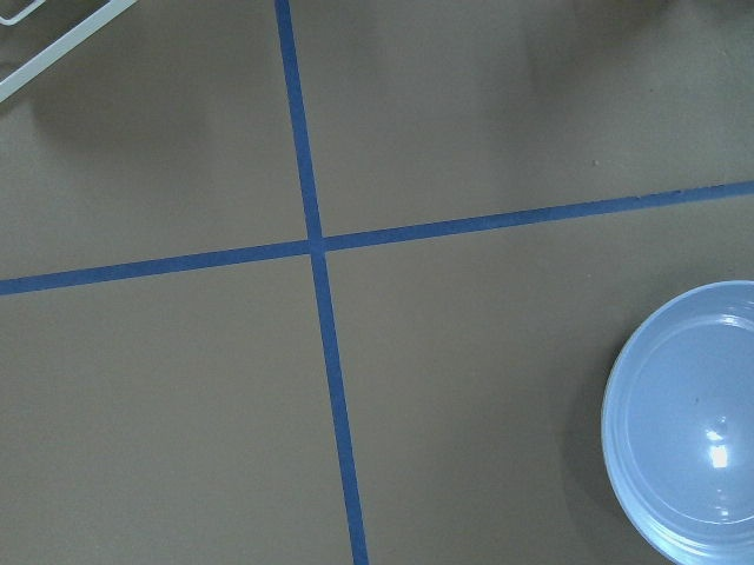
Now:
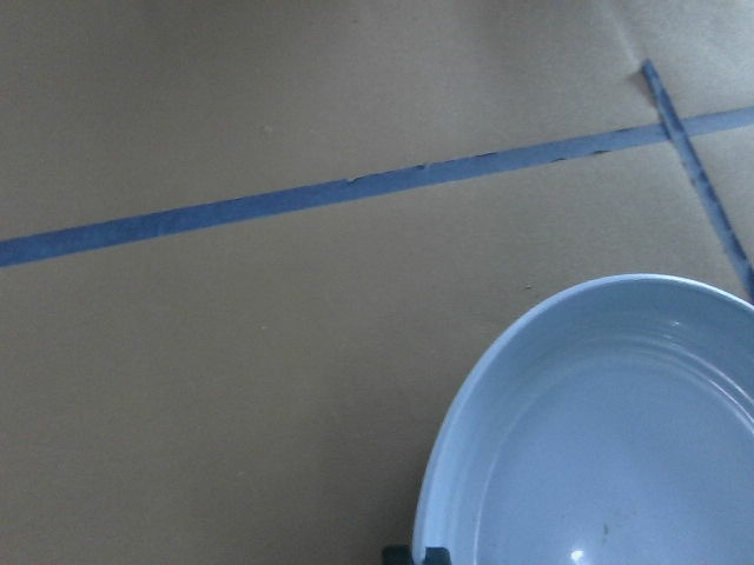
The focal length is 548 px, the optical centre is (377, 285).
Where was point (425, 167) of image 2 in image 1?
[729, 185]
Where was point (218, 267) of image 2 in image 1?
[606, 236]
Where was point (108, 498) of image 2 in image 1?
[549, 345]
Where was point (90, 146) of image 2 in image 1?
[545, 158]
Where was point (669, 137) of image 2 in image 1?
out of view
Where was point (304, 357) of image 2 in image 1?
[646, 291]
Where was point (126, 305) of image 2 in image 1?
[561, 252]
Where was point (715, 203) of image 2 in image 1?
out of view
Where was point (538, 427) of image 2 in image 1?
out of view
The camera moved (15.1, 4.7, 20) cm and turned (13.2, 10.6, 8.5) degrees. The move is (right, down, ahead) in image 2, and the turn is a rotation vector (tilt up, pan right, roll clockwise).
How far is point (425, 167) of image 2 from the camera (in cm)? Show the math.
Match in image 1: (729, 185)
Lens distortion: small
Without the rotation = (729, 185) rotated by (-13.2, -10.6, -8.5) degrees = (586, 277)
Shift in x = 586 − 425 = 161 px
Pixels from centre = 586 − 377 = 209 px
Depth = (focal length × move right − pixels from centre × move ahead) / shift = (548 × 15.1 − 209 × 20) / 161 = (8274.8 − 4180) / 161 = 4094.8 / 161 = 25.4 cm
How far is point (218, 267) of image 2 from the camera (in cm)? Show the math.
Match in image 1: (606, 236)
Lens distortion: small
Without the rotation = (606, 236) rotated by (-13.2, -10.6, -8.5) degrees = (494, 338)
Shift in x = 494 − 218 = 276 px
Pixels from centre = 494 − 377 = 117 px
Depth = (focal length × move right − pixels from centre × move ahead) / shift = (548 × 15.1 − 117 × 20) / 276 = (8274.8 − 2340) / 276 = 5934.8 / 276 = 21.5 cm
